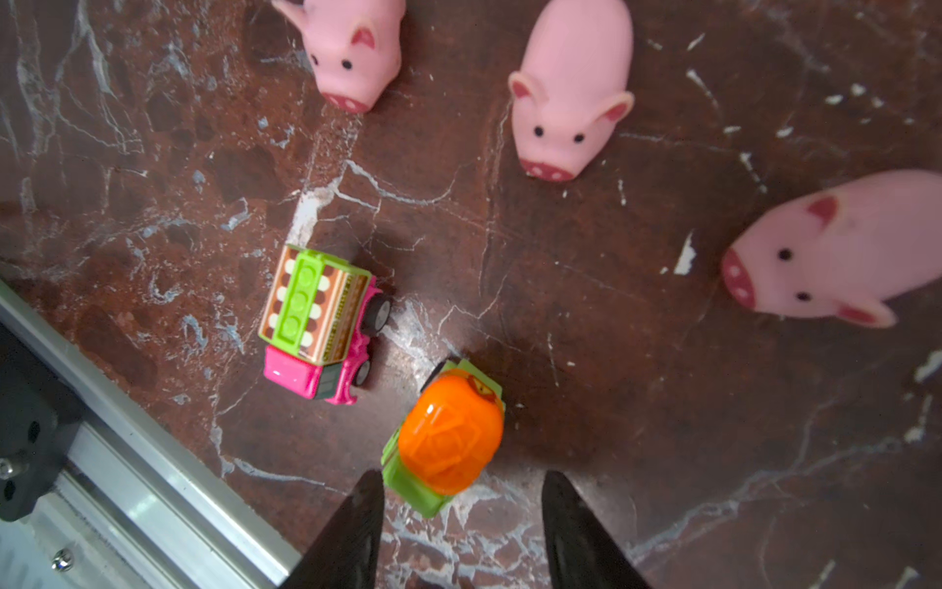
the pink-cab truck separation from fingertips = 0.06 m
